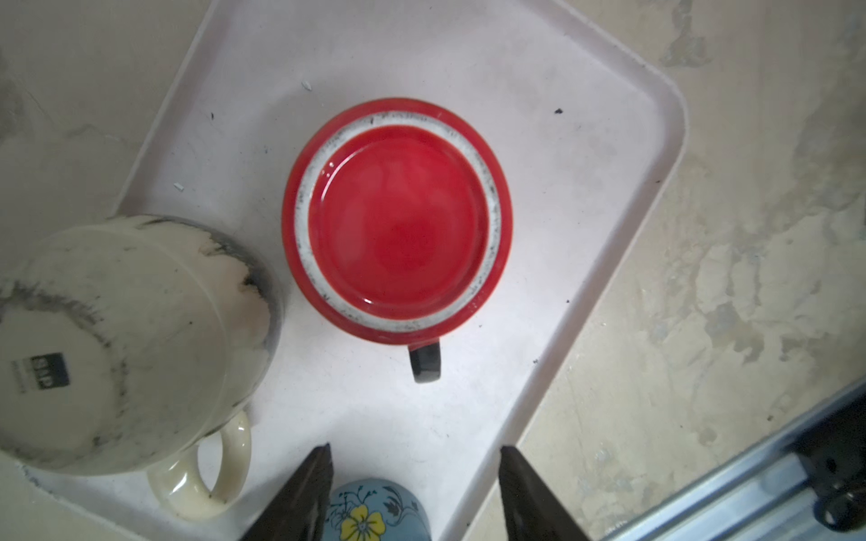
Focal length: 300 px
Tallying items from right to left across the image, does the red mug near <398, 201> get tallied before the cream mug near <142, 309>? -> yes
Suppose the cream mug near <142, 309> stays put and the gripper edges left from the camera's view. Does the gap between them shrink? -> yes
